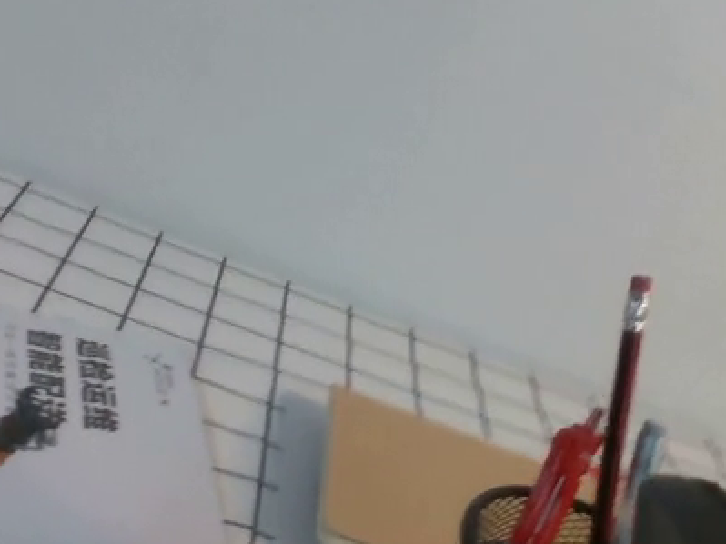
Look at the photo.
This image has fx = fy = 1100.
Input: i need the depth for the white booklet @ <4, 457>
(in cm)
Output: Depth: 50.3 cm.
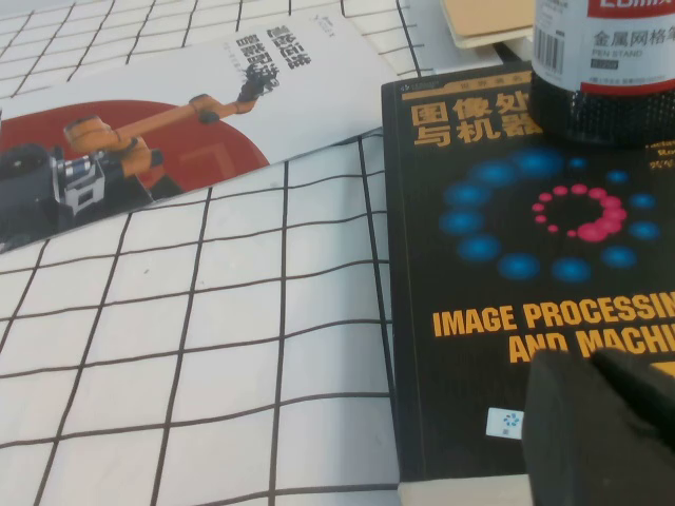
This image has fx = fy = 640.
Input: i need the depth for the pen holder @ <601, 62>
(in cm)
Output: Depth: 28.4 cm.
